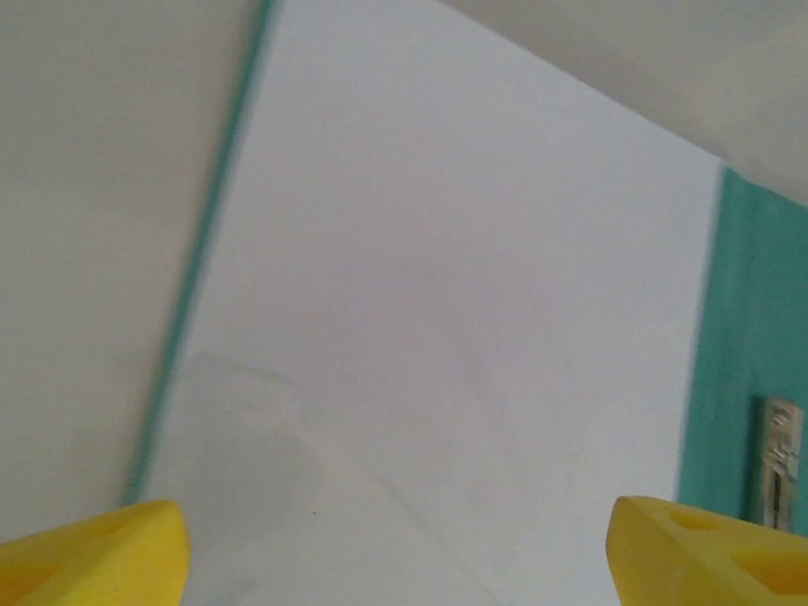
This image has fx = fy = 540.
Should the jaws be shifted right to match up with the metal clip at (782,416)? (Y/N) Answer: Y
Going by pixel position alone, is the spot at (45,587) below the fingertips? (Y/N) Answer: Y.
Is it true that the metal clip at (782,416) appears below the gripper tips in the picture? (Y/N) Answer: N.
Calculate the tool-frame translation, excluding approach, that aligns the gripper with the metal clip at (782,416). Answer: It's 7.4 inches right and 3.1 inches down.
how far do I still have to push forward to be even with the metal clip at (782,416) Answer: 5.7 inches ahead.
